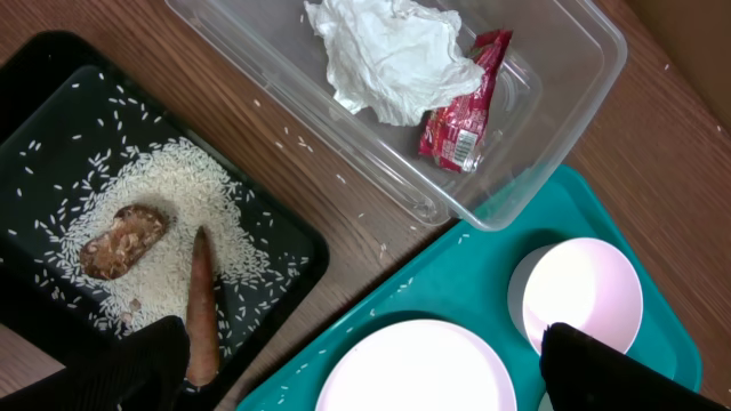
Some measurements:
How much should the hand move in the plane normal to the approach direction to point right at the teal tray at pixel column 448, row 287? In the end effector's frame, pointing the fingers straight at the teal tray at pixel column 448, row 287 calls for a shift of 3.0 in to the right and 6.0 in down.
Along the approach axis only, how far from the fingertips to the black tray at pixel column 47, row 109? Around 8.8 in to go.
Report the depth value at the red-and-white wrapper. Somewhere near 13.2 in.
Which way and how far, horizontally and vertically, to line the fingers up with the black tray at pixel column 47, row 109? Shift 10.0 in to the left and 0.5 in up.
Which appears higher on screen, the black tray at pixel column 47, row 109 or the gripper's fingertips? In the camera image, the black tray at pixel column 47, row 109 appears higher than the gripper's fingertips.
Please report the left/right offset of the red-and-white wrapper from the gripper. Something like 3.0 in to the right.
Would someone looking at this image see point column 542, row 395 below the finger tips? Yes.
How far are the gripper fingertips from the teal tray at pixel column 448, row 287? The teal tray at pixel column 448, row 287 is 10.7 in away.
